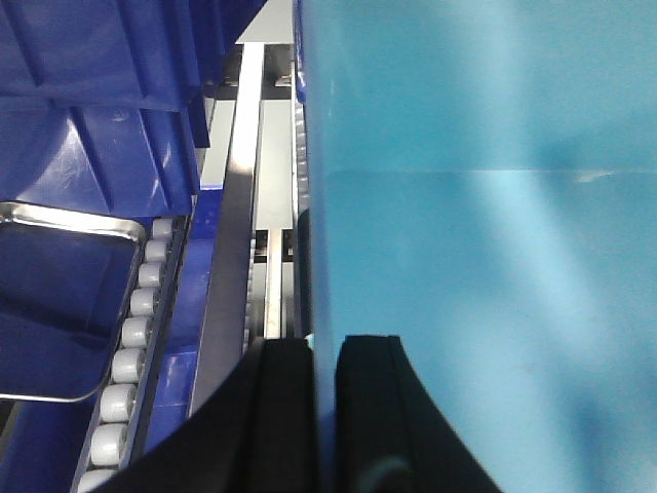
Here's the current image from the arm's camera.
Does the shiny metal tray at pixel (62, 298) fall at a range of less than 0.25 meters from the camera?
No

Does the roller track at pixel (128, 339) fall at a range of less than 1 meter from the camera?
Yes

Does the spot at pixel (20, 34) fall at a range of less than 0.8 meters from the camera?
Yes

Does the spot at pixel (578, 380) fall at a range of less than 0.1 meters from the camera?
No

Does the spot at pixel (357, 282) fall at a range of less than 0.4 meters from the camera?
Yes

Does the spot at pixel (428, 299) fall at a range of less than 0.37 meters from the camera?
Yes

